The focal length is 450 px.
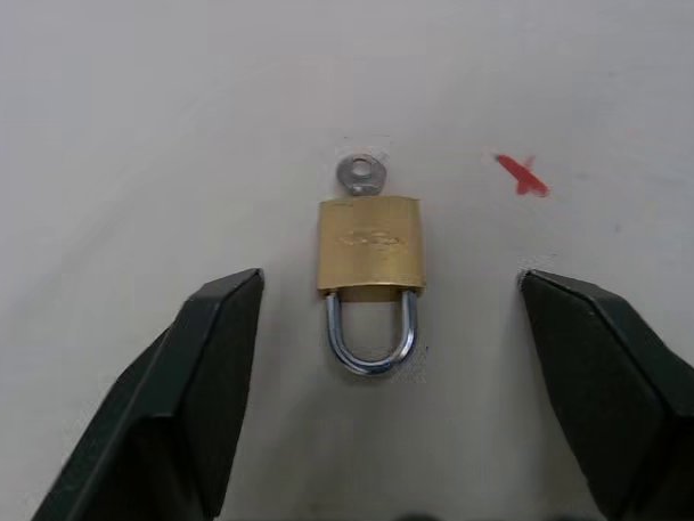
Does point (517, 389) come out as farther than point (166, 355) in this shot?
Yes

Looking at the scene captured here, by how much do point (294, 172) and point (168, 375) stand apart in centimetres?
6.4

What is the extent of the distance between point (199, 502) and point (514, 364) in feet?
0.201

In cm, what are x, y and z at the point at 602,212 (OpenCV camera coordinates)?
(5.8, -1.1, 10.2)

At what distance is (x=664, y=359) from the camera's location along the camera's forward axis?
6.4 centimetres

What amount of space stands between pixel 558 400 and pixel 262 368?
0.058 meters

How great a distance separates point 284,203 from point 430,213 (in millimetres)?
35

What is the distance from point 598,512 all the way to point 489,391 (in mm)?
26

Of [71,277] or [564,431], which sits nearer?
[564,431]

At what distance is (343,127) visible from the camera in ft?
0.385

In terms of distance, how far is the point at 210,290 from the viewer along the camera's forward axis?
8.3 cm

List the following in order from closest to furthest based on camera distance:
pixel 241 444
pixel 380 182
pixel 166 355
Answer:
1. pixel 166 355
2. pixel 241 444
3. pixel 380 182

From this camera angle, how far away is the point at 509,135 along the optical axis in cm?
11.3

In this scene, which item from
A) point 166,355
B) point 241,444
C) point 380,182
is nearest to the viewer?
point 166,355

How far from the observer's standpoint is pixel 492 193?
10.6cm

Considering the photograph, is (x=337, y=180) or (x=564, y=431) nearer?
(x=564, y=431)

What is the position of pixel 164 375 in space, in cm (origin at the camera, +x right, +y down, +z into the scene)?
(-2.5, 1.6, 6.2)

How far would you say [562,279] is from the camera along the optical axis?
0.297 ft

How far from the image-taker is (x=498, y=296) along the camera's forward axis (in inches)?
3.74

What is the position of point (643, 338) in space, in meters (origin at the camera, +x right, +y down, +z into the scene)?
(0.045, 0.012, 0.067)

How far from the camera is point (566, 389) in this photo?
8.1 centimetres

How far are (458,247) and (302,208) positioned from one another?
37 mm

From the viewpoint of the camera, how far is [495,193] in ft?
0.348
